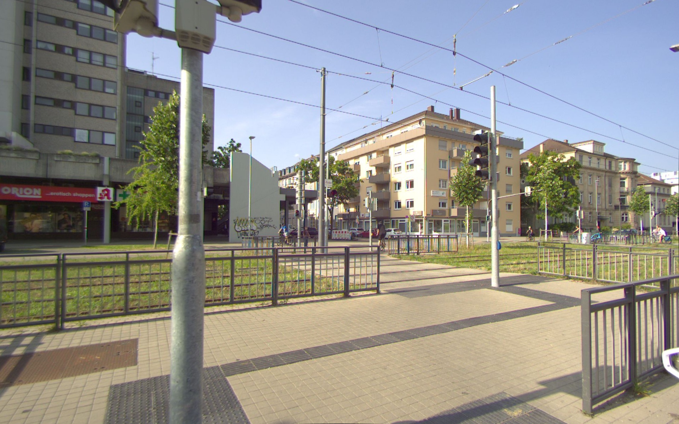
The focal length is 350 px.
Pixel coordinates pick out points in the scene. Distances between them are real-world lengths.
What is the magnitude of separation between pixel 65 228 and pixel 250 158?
17920mm

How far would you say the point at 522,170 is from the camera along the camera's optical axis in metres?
58.8

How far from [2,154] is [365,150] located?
154 ft

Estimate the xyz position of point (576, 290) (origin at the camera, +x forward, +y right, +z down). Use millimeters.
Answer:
(7451, 5023, 1562)

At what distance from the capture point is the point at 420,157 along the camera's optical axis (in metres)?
49.7

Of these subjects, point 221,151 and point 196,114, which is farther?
point 221,151

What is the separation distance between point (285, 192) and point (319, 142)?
17516 millimetres

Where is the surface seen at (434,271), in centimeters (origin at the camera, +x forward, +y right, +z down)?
(1051, 280, 165)

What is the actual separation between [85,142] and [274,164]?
20.9m

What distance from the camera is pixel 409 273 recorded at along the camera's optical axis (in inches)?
394

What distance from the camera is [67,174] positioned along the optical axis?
2620cm

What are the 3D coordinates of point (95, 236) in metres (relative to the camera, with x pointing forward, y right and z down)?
(32.75, -23.18, 1.97)

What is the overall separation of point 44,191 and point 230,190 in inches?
538

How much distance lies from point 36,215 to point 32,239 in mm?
3206

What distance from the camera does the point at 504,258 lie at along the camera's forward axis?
48.4ft

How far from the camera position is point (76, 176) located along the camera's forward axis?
26485 millimetres

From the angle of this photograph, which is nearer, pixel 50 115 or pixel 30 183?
pixel 30 183

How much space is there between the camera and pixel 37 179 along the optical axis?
1212 inches

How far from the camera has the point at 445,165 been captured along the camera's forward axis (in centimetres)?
5129

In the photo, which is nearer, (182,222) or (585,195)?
(182,222)

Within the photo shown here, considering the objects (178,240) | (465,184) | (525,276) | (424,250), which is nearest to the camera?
(178,240)

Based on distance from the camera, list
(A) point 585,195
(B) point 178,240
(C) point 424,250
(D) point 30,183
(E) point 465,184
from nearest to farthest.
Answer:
(B) point 178,240 < (C) point 424,250 < (E) point 465,184 < (D) point 30,183 < (A) point 585,195

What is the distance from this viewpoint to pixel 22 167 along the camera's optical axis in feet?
81.7
